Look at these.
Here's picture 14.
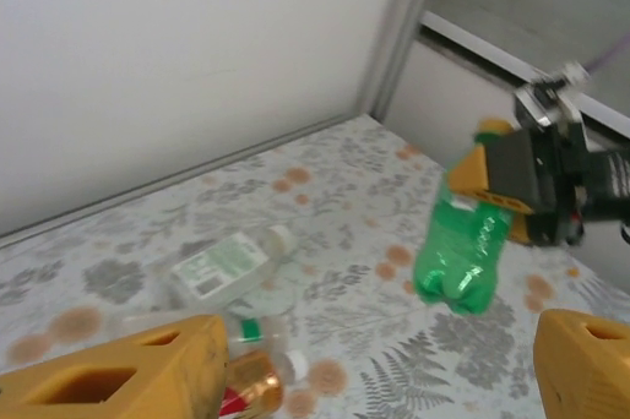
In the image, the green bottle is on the right.
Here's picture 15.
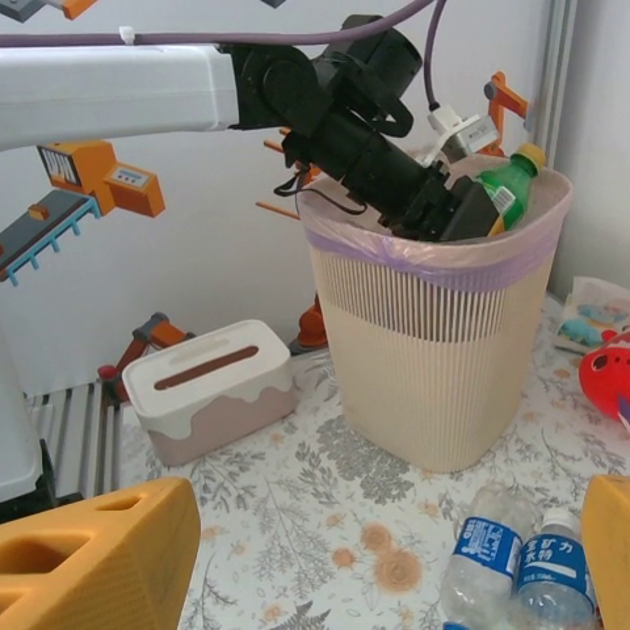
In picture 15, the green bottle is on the right.
